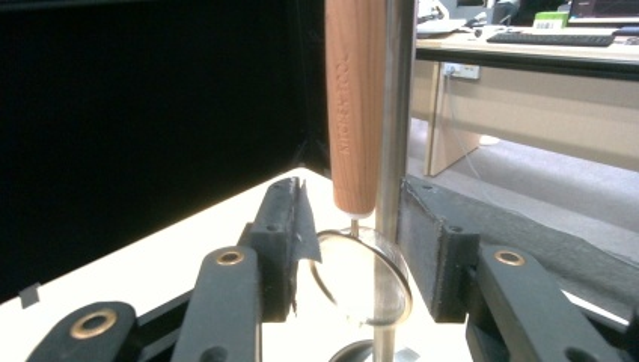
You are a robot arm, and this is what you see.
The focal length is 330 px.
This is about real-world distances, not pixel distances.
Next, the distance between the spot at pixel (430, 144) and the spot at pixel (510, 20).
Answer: 1.47 meters
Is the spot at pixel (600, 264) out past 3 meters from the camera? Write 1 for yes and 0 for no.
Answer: 0
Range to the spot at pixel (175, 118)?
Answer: 0.63 meters
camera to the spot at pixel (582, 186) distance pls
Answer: 1.88 meters
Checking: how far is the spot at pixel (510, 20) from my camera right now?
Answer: 2.56 meters
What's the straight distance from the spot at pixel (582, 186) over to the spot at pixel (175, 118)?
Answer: 2.20 meters
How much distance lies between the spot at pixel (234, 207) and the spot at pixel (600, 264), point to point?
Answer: 1.60 meters
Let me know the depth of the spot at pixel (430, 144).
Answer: 1.96 meters
